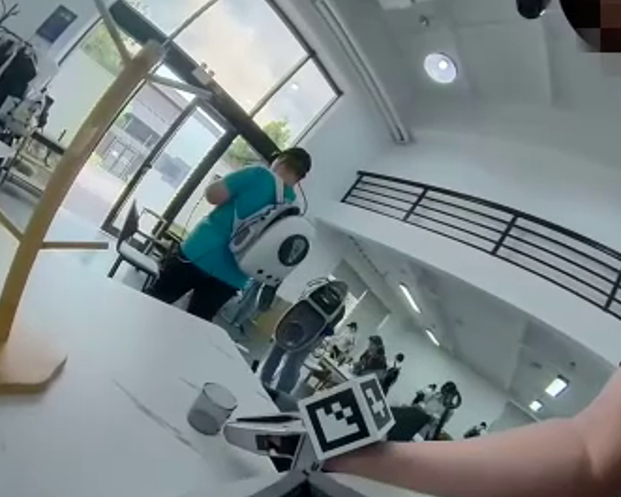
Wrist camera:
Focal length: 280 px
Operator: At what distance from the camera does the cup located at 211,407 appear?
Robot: 31 cm, roughly.
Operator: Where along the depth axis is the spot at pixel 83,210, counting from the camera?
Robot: It's about 347 cm away.
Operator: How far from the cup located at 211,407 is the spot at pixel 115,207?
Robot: Around 443 cm, point to point.
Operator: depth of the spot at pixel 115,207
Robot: Somewhere near 374 cm.
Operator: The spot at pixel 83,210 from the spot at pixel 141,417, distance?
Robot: 444 cm or so.
